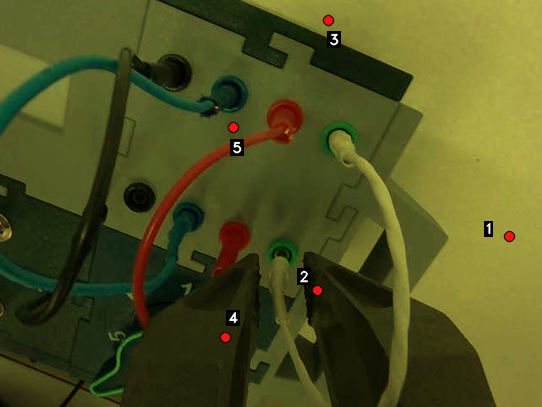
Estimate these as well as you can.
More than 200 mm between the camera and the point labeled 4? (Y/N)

N

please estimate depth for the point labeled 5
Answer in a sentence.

From the look of it, the point labeled 5 is 132 mm from the camera.

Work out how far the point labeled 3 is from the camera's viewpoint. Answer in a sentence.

The range from the camera to the point labeled 3 is 189 mm.

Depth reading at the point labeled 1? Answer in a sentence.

The camera sees the point labeled 1 at a depth of 230 mm.

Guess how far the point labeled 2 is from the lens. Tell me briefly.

The point labeled 2 is at a depth of 102 mm.

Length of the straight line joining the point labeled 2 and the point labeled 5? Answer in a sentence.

The vector from the point labeled 2 to the point labeled 5 has a length of 66 mm.

